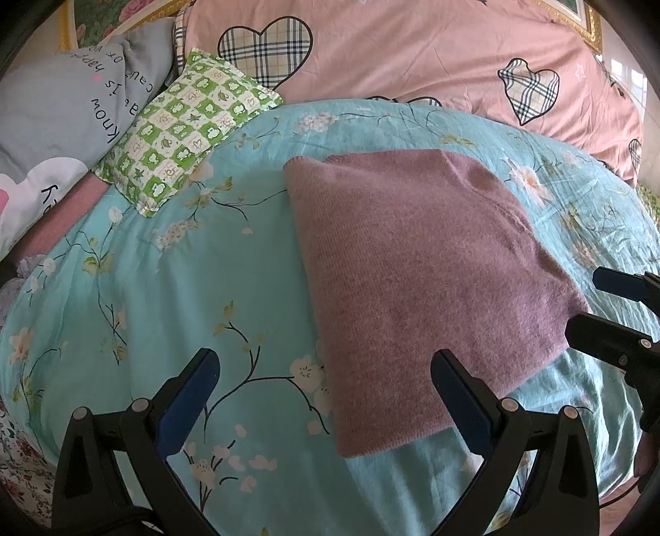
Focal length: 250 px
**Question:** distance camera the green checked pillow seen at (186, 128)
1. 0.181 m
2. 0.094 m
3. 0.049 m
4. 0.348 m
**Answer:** 4. 0.348 m

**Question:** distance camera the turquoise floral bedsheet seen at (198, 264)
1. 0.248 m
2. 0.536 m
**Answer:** 1. 0.248 m

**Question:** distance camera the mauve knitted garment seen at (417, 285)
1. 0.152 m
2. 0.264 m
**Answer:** 1. 0.152 m

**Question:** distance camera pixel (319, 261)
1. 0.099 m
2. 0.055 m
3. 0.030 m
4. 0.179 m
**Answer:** 4. 0.179 m

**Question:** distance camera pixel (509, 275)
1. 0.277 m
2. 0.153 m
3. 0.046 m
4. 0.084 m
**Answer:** 2. 0.153 m

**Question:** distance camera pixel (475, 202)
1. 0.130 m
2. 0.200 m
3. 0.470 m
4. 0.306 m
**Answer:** 2. 0.200 m

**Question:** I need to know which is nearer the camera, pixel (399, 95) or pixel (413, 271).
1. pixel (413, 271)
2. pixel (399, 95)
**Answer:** 1. pixel (413, 271)

